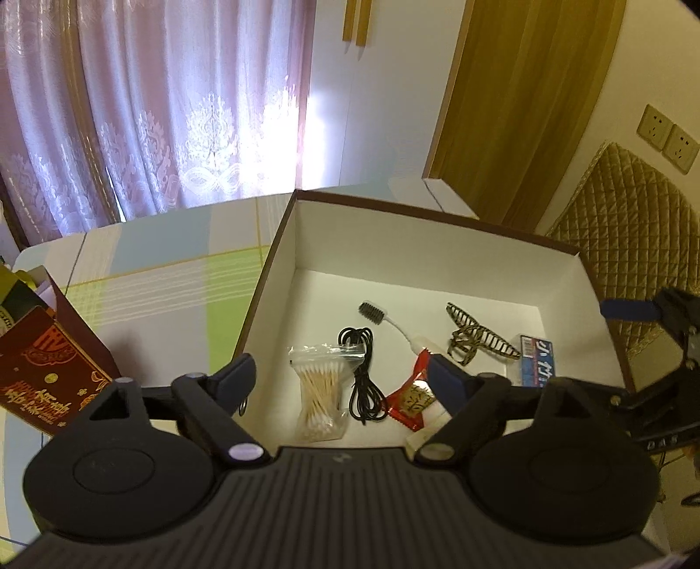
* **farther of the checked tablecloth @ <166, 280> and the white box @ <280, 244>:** The checked tablecloth.
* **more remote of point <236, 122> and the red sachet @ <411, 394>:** Point <236, 122>.
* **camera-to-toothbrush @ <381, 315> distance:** 14 inches.
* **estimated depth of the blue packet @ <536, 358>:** 12 inches.
